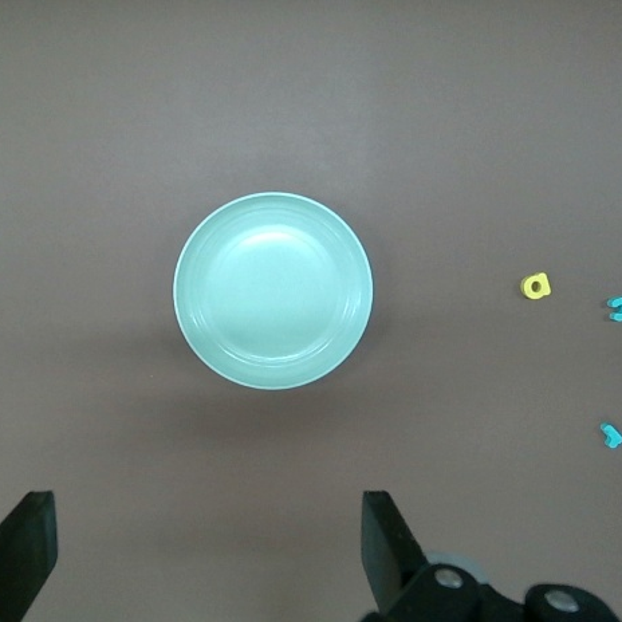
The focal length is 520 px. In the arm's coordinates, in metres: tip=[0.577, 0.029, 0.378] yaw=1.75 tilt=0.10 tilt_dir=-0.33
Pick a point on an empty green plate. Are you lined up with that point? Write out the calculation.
Empty green plate: at (275, 291)
Going straight down, the gripper lands at: (250, 302)
Offset right in the picture ≈ 0.025 m
Offset up in the picture ≈ 0.011 m
Picture right, in the arm's axes = (cos(yaw), sin(yaw)) = (cos(1.75), sin(1.75)) = (-0.178, 0.984)
Picture up, in the arm's axes = (-sin(yaw), cos(yaw)) = (-0.984, -0.178)
Move = offset right * picture right + offset up * picture up = 0.025 * (-0.178, 0.984) + 0.011 * (-0.984, -0.178) = (-0.015, 0.023) m
New position = tip + move = (0.577, 0.029) + (-0.015, 0.023) = (0.562, 0.052) m
Distance to move = sqrt((-0.015)^2 + 0.023^2) = 0.027 m
Lined up (within 0.02 m)? 0.027 >= 0.02, so no
